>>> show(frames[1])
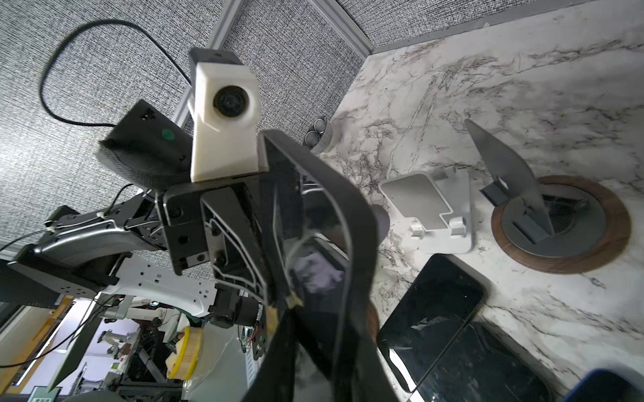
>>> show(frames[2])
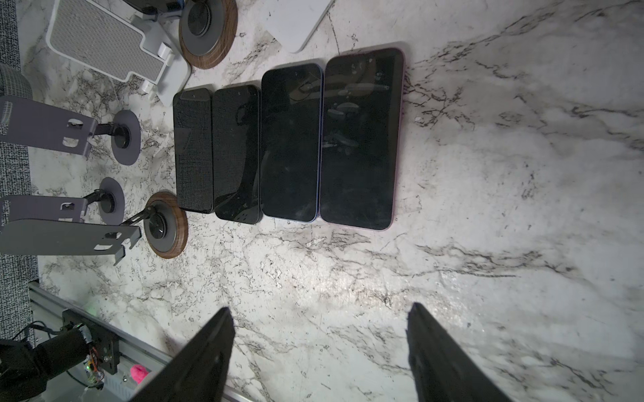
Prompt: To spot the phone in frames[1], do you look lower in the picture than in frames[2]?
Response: Yes.

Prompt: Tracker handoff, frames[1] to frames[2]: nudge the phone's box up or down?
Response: Up.

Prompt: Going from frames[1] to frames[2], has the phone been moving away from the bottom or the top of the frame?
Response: The bottom.

